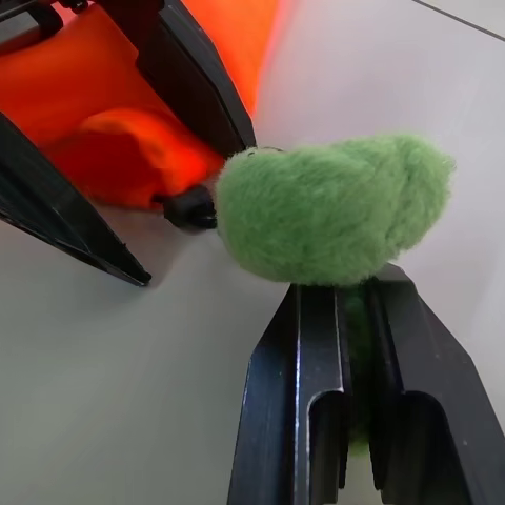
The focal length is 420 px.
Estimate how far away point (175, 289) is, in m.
0.119
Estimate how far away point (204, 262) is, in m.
0.125
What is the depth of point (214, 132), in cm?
13.3
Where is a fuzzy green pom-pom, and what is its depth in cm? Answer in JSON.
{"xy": [320, 216], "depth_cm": 6.6}
